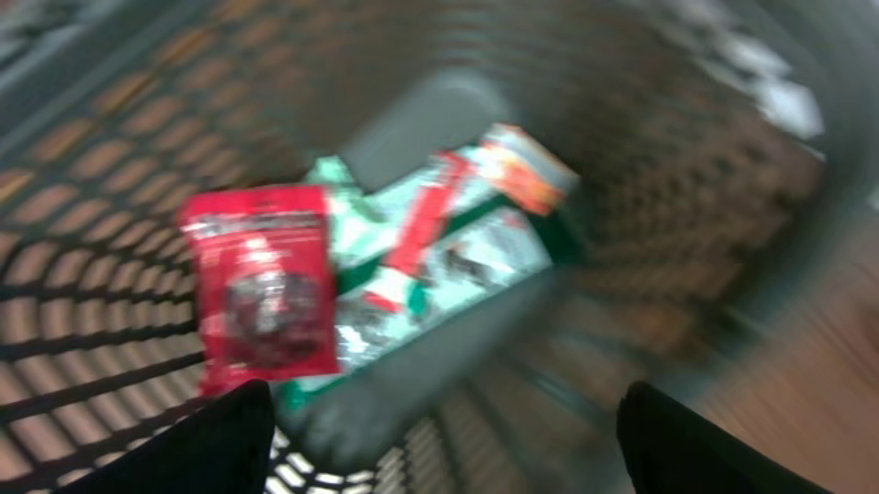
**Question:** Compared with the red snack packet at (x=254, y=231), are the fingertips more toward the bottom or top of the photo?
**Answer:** bottom

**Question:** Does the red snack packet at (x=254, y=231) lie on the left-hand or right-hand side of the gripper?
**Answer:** left

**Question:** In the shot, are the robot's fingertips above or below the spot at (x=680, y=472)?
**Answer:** above

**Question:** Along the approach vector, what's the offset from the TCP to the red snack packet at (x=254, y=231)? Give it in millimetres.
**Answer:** 246

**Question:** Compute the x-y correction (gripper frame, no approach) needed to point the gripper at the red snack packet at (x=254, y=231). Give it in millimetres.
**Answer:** left: 146, down: 69

